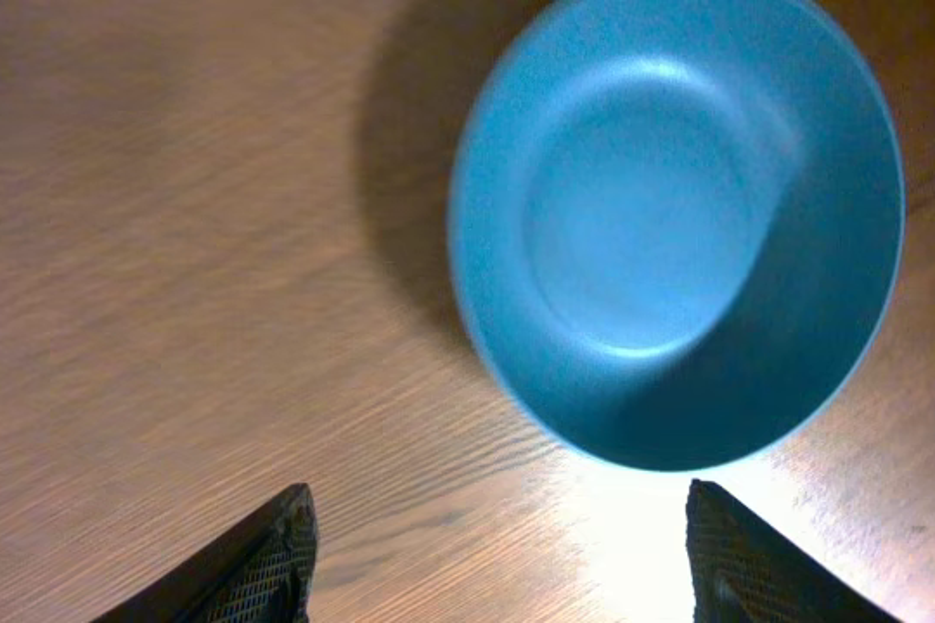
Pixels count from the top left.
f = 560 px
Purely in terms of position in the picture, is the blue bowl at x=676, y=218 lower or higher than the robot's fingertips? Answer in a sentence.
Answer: The blue bowl at x=676, y=218 is higher in the picture.
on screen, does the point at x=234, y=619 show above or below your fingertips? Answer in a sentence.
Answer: The point at x=234, y=619 appears below the fingertips in the photo.
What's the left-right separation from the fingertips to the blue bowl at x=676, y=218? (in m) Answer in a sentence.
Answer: To be in line with the blue bowl at x=676, y=218, the fingertips should slide 0.089 m to the right.
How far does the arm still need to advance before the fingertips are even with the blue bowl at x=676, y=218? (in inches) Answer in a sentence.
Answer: Along where the gripper points, the separation between its tips and the blue bowl at x=676, y=218 is 7.6 in.
